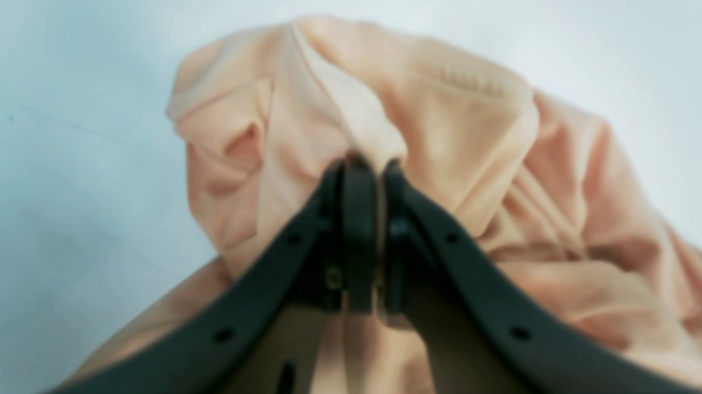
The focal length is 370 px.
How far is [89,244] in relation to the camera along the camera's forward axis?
8.08 inches

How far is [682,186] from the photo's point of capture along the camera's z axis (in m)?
0.204

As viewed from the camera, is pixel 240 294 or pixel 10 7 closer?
pixel 240 294

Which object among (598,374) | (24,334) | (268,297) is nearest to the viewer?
(598,374)

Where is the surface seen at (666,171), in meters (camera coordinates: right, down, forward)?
(0.189, -0.015, 0.207)

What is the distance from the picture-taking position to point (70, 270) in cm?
20.3

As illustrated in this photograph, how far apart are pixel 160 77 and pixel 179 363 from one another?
216 mm

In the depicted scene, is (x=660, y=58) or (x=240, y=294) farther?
(x=660, y=58)

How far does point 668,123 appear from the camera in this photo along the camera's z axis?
0.214 metres

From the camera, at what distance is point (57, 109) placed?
223mm

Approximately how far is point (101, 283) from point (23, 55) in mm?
149

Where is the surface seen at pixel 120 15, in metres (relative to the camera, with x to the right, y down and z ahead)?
(-0.142, -0.113, 0.237)

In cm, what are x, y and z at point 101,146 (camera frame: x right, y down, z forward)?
(-14.1, -2.9, 21.7)

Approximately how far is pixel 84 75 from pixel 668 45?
0.365m

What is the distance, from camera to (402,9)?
23.6 centimetres

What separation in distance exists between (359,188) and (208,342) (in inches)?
2.13

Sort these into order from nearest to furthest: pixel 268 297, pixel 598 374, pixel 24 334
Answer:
pixel 598 374
pixel 268 297
pixel 24 334

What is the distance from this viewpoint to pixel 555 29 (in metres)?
0.231

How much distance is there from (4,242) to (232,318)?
0.722 ft

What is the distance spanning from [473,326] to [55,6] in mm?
305

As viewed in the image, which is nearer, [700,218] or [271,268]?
[271,268]

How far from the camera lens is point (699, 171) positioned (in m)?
0.206

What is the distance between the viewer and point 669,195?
8.02 inches
